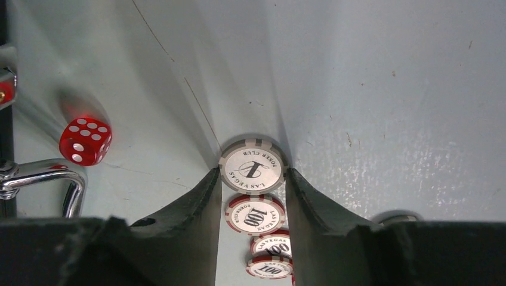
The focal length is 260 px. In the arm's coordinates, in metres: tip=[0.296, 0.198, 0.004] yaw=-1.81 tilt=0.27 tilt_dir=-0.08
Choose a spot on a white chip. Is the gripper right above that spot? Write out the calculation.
White chip: pixel (253, 166)
Where the gripper would land: (253, 174)
Offset right in the image ~ 0.001 m
Offset up in the image ~ 0.009 m
Image right, in the arm's axes = (cos(yaw), sin(yaw)) = (cos(-1.81), sin(-1.81)) = (-0.237, -0.972)
Image up, in the arm's axes = (-sin(yaw), cos(yaw)) = (0.972, -0.237)
Move = offset right * image right + offset up * image up = 0.001 * (-0.237, -0.972) + 0.009 * (0.972, -0.237) = (0.009, -0.003) m
New position = tip + move = (0.296, 0.198) + (0.009, -0.003) = (0.305, 0.195) m
Distance to move = sqrt(0.009**2 + (-0.003)**2) = 0.009 m
Lined up (within 0.02 m)? 0.009 < 0.02, so yes
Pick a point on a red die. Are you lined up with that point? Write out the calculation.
Red die: pixel (86, 136)
Where the gripper would land: (253, 174)
Offset right in the image ~ -0.076 m
Offset up in the image ~ 0.035 m
Image right, in the arm's axes = (cos(yaw), sin(yaw)) = (cos(-1.81), sin(-1.81)) = (-0.237, -0.972)
Image up, in the arm's axes = (-sin(yaw), cos(yaw)) = (0.972, -0.237)
Move = offset right * image right + offset up * image up = -0.076 * (-0.237, -0.972) + 0.035 * (0.972, -0.237) = (0.052, 0.066) m
New position = tip + move = (0.296, 0.198) + (0.052, 0.066) = (0.348, 0.264) m
Distance to move = sqrt(0.052**2 + 0.066**2) = 0.084 m
Lined up (within 0.02 m)? 0.084 >= 0.02, so no
